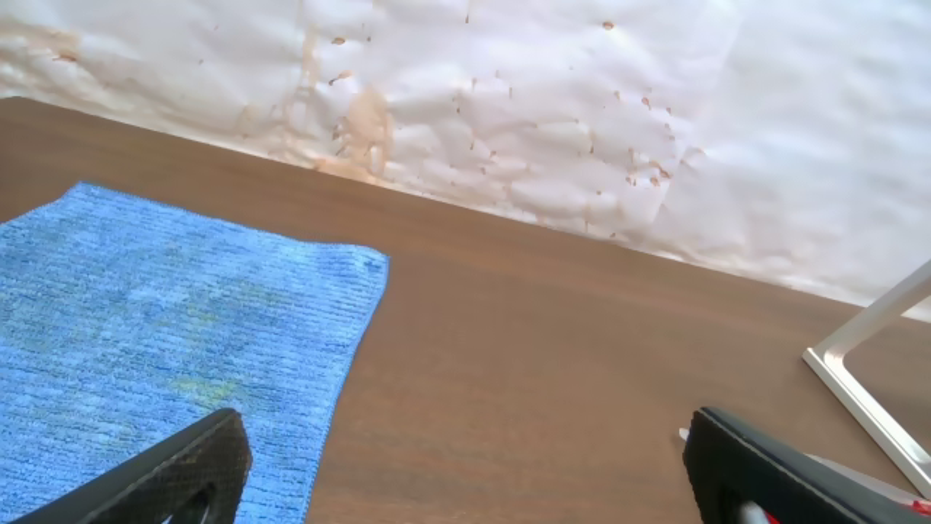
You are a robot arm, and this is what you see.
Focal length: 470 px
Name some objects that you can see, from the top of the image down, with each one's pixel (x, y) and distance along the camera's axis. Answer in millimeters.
blue cloth: [127, 320]; 316 mm
silver metal stand: [826, 358]; 477 mm

